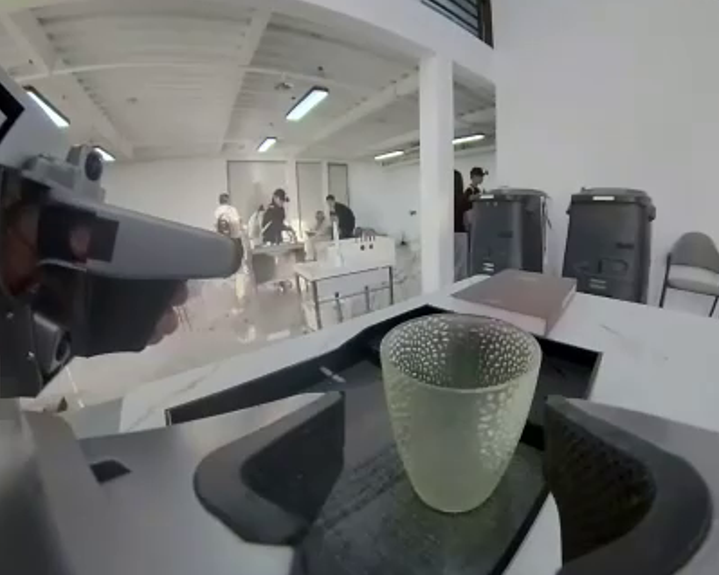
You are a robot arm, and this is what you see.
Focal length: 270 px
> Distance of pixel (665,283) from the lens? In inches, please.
45.3 inches
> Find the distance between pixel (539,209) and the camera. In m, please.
1.721 metres
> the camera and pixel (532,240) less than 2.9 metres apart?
yes
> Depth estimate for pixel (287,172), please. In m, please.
5.758 metres
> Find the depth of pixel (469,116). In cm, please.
363.3 centimetres
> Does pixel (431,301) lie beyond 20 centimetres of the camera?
yes
